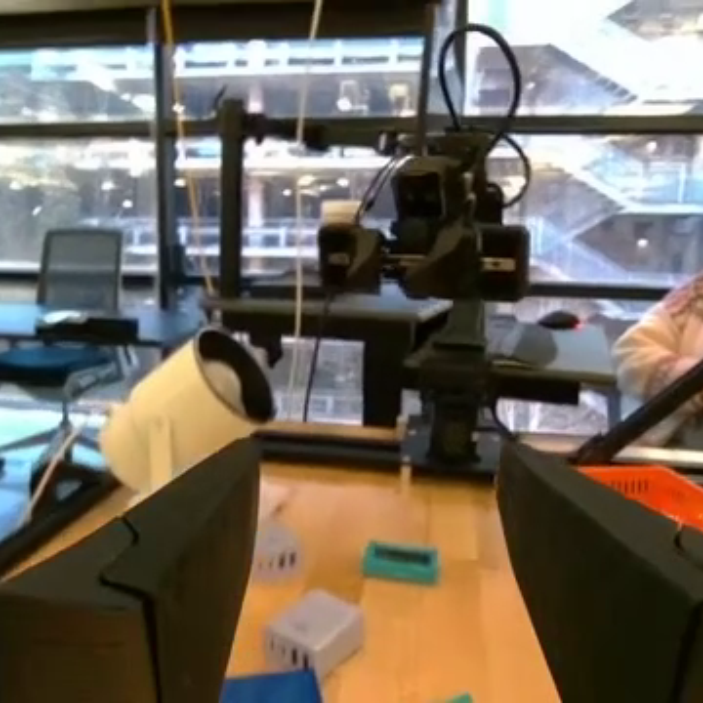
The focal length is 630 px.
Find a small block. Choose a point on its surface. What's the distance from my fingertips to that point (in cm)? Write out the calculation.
Where the fingertips would meet: pixel (377, 468), depth ≈ 11.0 cm
Small block: pixel (401, 563), depth ≈ 52.8 cm
Forward = object depth - fingertip depth = 52.8 - 11.0 = 41.8 cm
Right of the fingertips ≈ 5.9 cm
Down from the fingertips ≈ 15.3 cm
Straight-line distance = sqrt(forward^2 + right^2 + down^2) = sqrt(41.8^2 + 5.9^2 + 15.3^2) = 44.9 cm
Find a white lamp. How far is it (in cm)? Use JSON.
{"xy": [198, 403], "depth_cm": 47.9}
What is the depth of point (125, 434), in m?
0.494
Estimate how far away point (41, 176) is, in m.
3.554
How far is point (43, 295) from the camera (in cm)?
307.6
